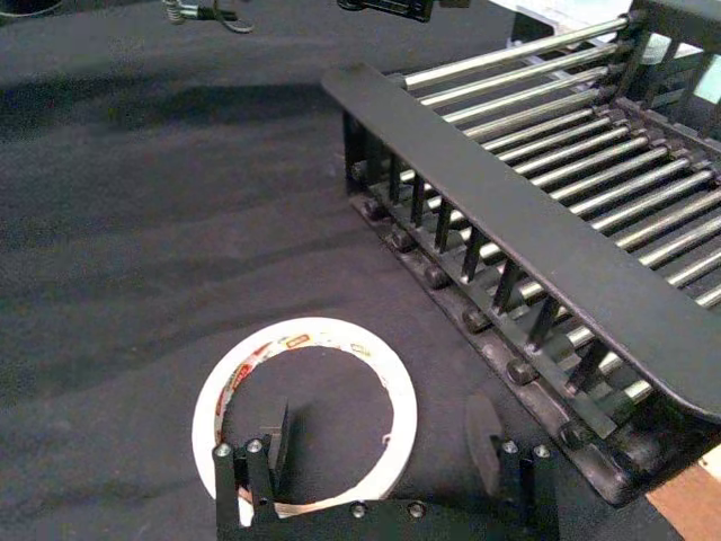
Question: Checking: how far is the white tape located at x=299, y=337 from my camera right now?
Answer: 8.4 inches

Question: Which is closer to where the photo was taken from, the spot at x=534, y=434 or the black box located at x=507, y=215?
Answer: the black box located at x=507, y=215

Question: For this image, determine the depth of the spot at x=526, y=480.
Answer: 5.9 inches

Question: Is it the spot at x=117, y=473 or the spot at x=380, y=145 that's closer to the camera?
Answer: the spot at x=117, y=473

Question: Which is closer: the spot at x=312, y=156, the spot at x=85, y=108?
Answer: the spot at x=312, y=156

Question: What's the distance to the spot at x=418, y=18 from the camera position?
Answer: 10.1 inches

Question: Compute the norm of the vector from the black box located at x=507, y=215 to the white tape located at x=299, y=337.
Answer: 4.5 inches

